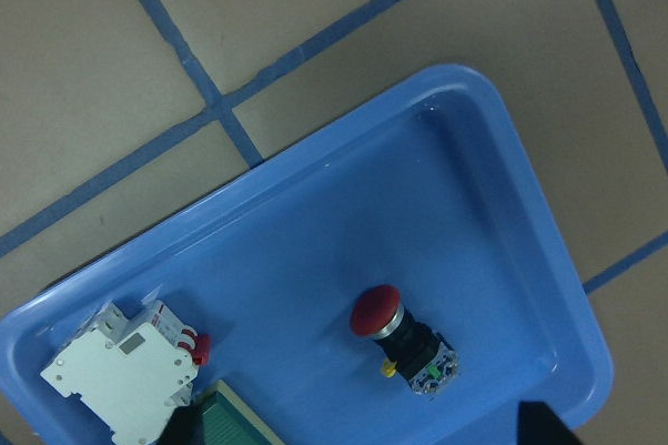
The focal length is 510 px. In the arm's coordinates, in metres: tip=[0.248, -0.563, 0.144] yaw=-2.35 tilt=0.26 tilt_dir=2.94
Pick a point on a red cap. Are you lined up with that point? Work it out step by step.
Red cap: pixel (375, 307)
Going straight down, the gripper lands at: (300, 248)
Gap right in the image ≈ 0.042 m
Gap up in the image ≈ -0.032 m
Image right, in the arm's axes = (cos(yaw), sin(yaw)) = (cos(-2.35), sin(-2.35)) = (-0.703, -0.711)
Image up, in the arm's axes = (-sin(yaw), cos(yaw)) = (0.711, -0.703)
Move = gap right × image right + gap up × image up = 0.042 × (-0.703, -0.711) + (-0.032) × (0.711, -0.703) = (-0.052, -0.007) m
New position = tip + move = (0.248, -0.563) + (-0.052, -0.007) = (0.196, -0.570) m
Length of the move = √((-0.052)² + (-0.007)²) = 0.052 m
Lined up (within 0.02 m)? 0.052 ≥ 0.02, so no
